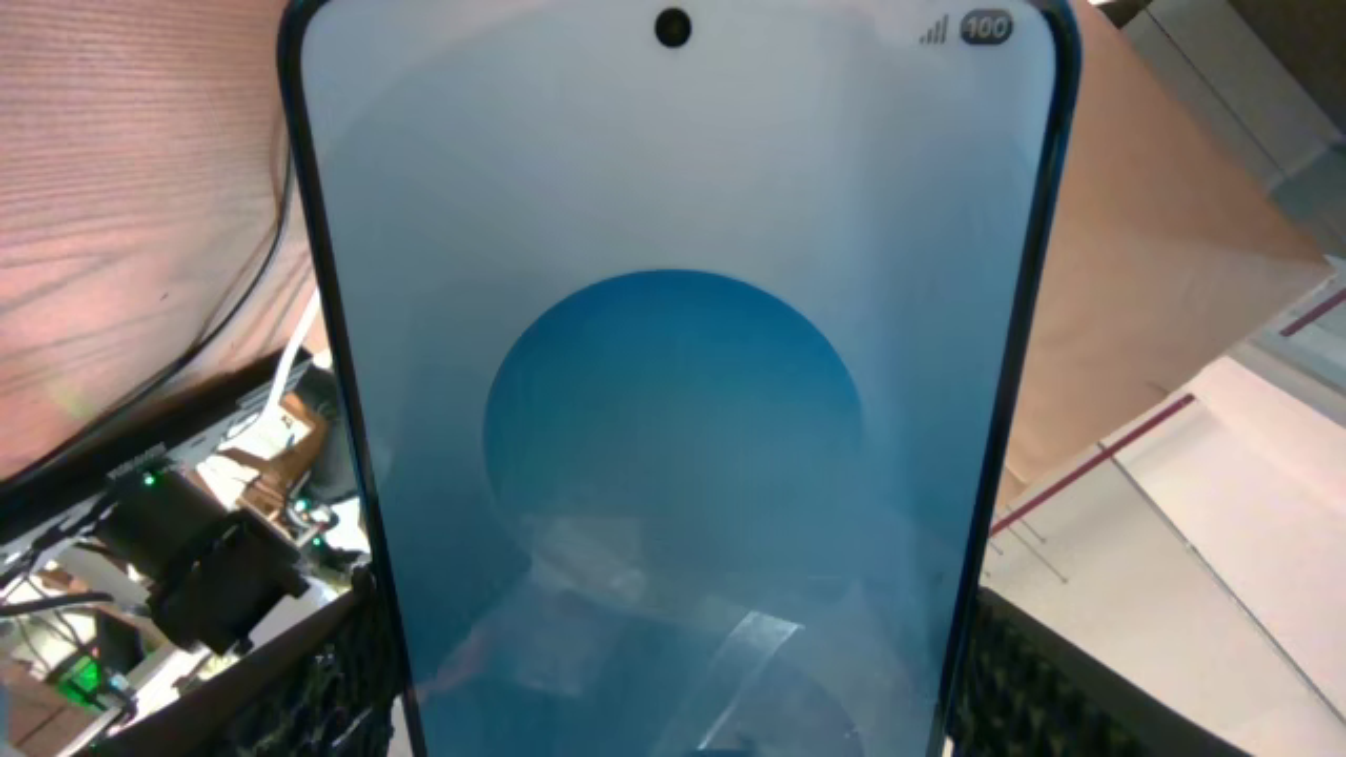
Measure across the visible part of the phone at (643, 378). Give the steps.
Actual size ≈ 7.5 cm
Edges: (341, 378), (1016, 378)
Apparent size = 1016 - 341 = 675 px
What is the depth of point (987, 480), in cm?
7.8
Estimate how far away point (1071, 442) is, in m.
0.886
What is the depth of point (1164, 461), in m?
2.636
